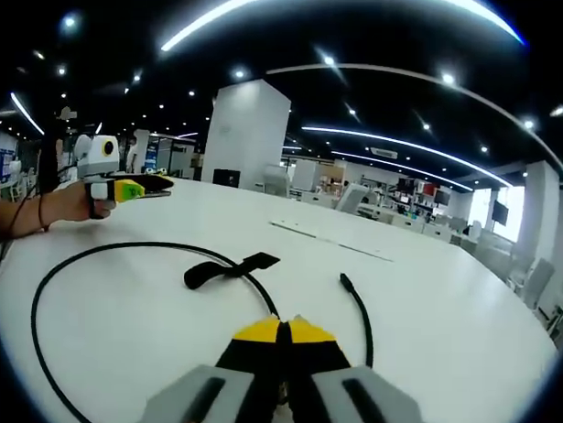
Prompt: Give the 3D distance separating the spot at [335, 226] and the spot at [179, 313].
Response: 50 centimeters

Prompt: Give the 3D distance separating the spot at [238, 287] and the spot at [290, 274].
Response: 7 centimeters

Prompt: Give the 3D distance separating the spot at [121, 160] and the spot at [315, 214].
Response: 590 centimeters

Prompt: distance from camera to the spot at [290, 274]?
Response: 23 centimeters

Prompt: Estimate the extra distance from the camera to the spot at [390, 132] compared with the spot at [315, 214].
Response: 323 centimeters

